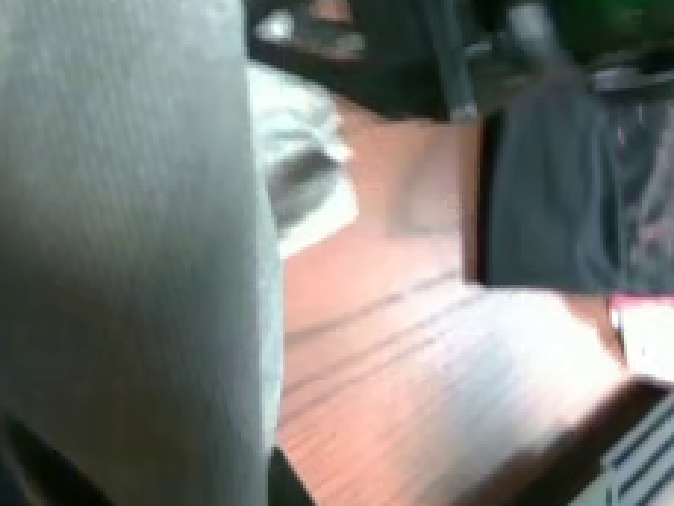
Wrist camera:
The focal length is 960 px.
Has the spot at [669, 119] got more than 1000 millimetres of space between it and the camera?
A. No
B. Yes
A
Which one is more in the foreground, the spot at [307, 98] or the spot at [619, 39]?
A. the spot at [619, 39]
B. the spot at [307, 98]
A
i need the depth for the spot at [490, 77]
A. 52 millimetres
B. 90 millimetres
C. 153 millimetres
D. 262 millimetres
D
